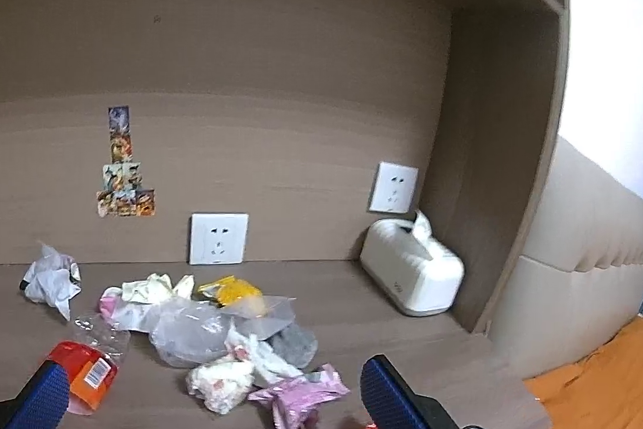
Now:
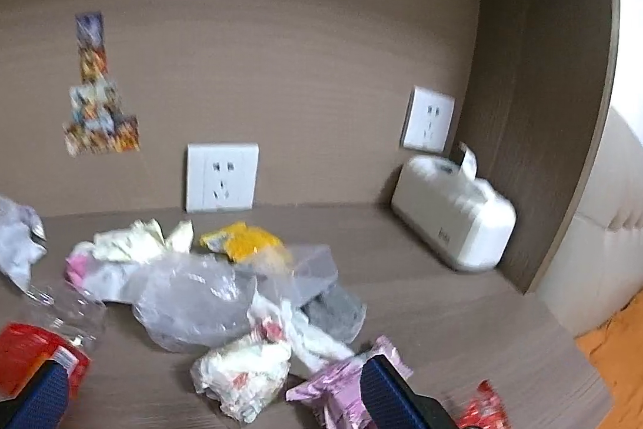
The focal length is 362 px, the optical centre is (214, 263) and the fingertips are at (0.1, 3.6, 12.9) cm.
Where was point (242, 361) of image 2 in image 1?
[219, 371]
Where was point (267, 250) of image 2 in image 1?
[248, 298]
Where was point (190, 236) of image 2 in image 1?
[191, 286]
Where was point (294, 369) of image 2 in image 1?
[257, 381]
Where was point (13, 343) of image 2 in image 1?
[65, 356]
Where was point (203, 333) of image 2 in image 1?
[195, 354]
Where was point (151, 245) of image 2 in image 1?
[162, 292]
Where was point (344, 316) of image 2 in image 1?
[297, 348]
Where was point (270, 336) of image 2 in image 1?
[239, 357]
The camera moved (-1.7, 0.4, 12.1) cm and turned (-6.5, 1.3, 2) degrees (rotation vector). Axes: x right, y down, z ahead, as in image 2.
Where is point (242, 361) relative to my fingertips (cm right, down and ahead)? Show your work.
Match in image 1: (219, 371)
Lens distortion: too large to triangulate
Depth by eye: about 21.7 cm
Right of the camera: about 1.8 cm
Down from the camera: about 6.0 cm
Offset = (right, down, depth) - fingertips = (1.8, 6.0, 21.7) - (0.1, 3.6, 12.9) = (1.7, 2.4, 8.8) cm
If I closed now, would that point be between the fingertips? no
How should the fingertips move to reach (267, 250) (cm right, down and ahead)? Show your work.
Match in image 1: (248, 298)
Lens distortion: small
Without the rotation = (248, 298) rotated by (6.5, -1.3, -2) degrees = (240, 256)
Parallax in x = 240 - 267 = -27 px
Pixels from centre = 240 - 214 = 26 px
Depth = (focal length * move right - pixels from centre * move ahead) / parallax = (362 * (-1.7) - 26 * 12.1) / (-27) = (-615.4 - 314.6) / (-27) = -930 / (-27) = 34.4 cm
Right of the camera = (x - centre x) * depth / focal length = (267 - 214) * 34.4 / 362 = 5.0 cm
Down from the camera = (y - centre y) * depth / focal length = (250 - 263) * 34.4 / 362 = -1.2 cm
Offset = (right, down, depth) - fingertips = (5.0, -1.2, 34.4) - (0.1, 3.6, 12.9) = (4.9, -4.8, 21.5) cm
If I closed now, would that point be between the fingertips? no
